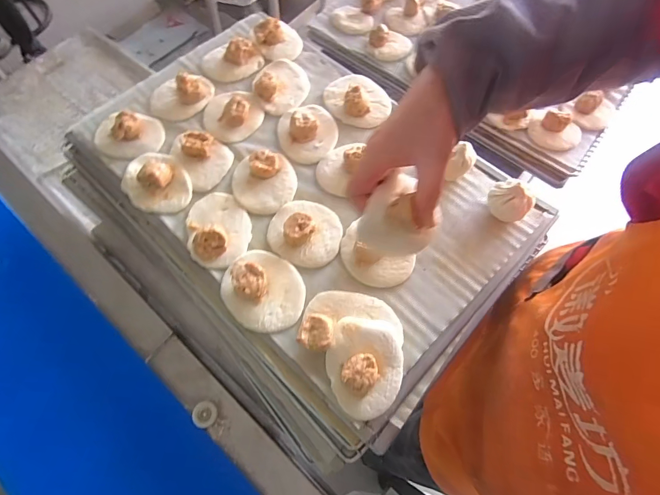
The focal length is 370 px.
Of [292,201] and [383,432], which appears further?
[292,201]

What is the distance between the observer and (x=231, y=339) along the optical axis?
0.461 meters

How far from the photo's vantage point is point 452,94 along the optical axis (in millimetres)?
298

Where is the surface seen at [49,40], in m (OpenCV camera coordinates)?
(-1.635, -1.206, 2.116)

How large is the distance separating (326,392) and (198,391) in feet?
0.615

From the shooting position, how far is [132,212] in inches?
19.77

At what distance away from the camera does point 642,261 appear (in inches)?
9.70

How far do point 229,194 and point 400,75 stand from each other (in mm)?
448

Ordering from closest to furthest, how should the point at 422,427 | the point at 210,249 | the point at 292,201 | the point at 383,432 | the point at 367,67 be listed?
the point at 383,432, the point at 210,249, the point at 292,201, the point at 422,427, the point at 367,67

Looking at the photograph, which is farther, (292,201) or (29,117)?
(29,117)

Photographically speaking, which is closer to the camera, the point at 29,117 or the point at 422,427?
the point at 422,427

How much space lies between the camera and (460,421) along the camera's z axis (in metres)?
0.578

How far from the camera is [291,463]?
0.469 meters

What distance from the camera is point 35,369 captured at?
543mm

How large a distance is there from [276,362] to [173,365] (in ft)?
0.570

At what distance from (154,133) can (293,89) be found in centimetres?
22.5

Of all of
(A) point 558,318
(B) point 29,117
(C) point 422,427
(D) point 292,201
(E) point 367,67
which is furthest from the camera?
(B) point 29,117

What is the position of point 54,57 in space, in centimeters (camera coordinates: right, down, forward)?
(-71.2, -49.1, 93.9)

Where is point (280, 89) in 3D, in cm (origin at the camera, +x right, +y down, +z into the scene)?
(-7.8, -24.7, 58.4)

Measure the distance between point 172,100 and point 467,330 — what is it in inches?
20.99

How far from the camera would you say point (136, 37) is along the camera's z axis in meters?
1.694

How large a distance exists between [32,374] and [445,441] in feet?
2.111

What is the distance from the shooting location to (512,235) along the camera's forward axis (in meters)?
0.504
